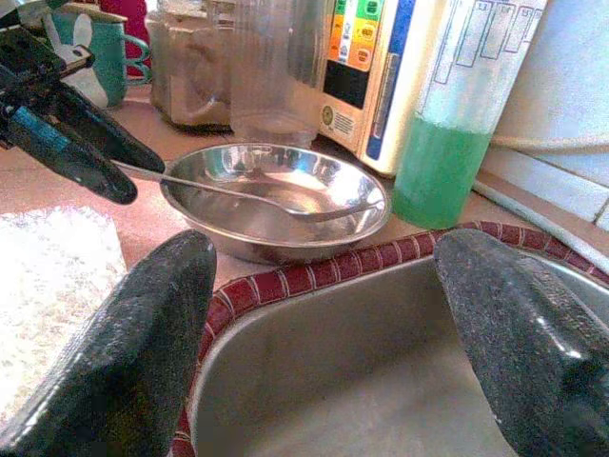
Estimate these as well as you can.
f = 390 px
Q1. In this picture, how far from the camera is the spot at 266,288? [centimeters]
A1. 23.8 cm

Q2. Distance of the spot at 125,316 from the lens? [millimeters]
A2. 62 mm

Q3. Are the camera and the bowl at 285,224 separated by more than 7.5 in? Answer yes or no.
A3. yes

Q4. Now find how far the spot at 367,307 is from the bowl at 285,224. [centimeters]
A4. 8.9 cm

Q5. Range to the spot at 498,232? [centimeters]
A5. 33.8 cm

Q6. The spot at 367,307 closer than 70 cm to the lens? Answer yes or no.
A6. yes

